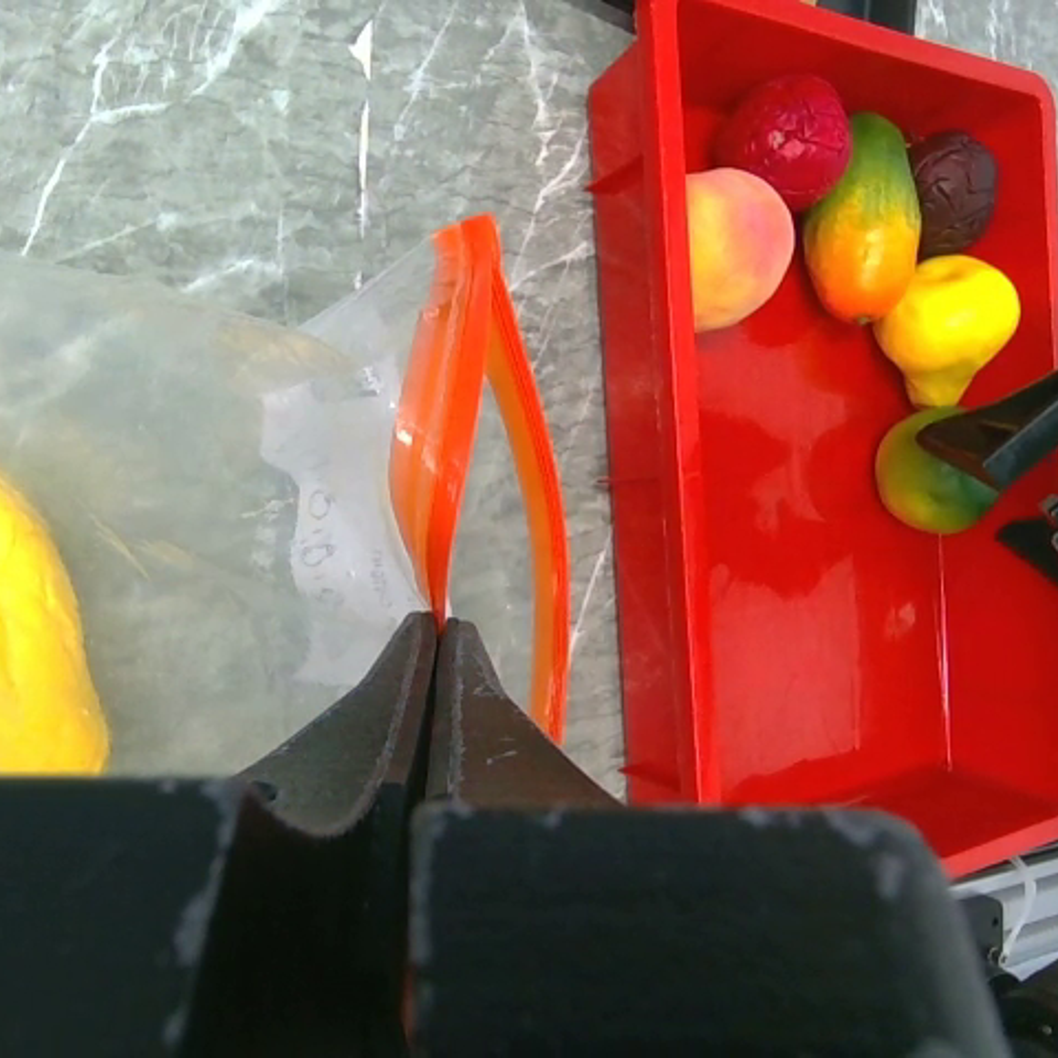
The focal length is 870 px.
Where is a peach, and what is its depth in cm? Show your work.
Position in the image: (739, 219)
Endpoints: (737, 171), (746, 317)
Apparent size = √((746 − 737)² + (317 − 171)²) = 146 px
Actual size ≈ 6.6 cm
Depth = focal length × actual size / apparent size = 870 × 6.6 / 146 = 39.3 cm
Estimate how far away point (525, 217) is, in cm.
41.9
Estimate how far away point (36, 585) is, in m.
0.28
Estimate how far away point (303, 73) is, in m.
0.37
